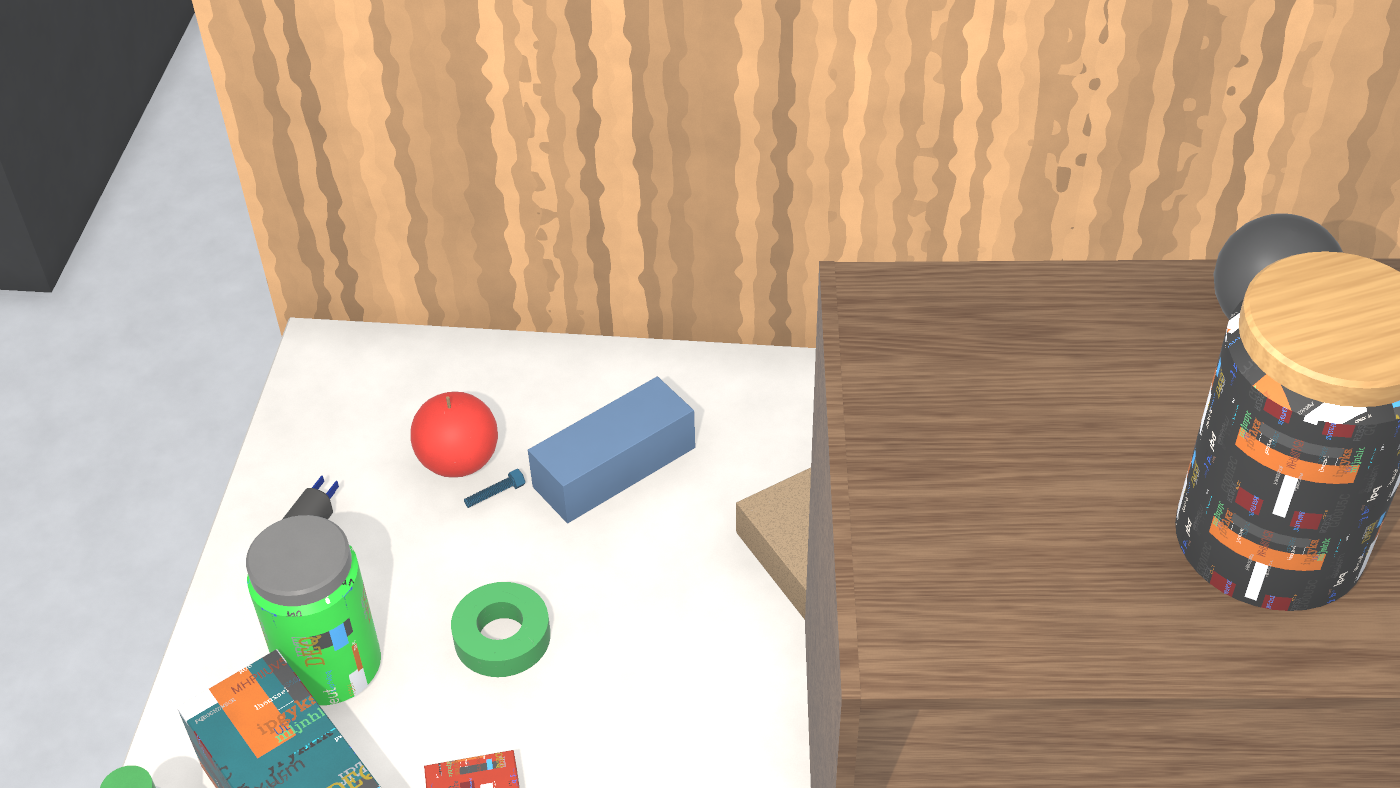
1. i need the depth for the block seen at (612,449)
Report lengths in centimetres. Tell me briefly.
Looks like 130.0 cm.
2. Which is closer: the surface at (281,697), the bolt seen at (498,487)? Answer in a sentence.
The surface at (281,697) is the nearer one.
3. Figure out whether the surface at (794,511) or the jar seen at (1298,434) is nearer the camera. Tell me briefly.
The jar seen at (1298,434), it seems.
4. How far off is the surface at (372,509) from whoever took this picture (centimetres)? Tell me briefly.
Estimated at 132.1 cm.
5. The surface at (1013,286) farther than the surface at (1325,477) by (centimetres)? Tell me briefly.
Looks like 22.8 cm.
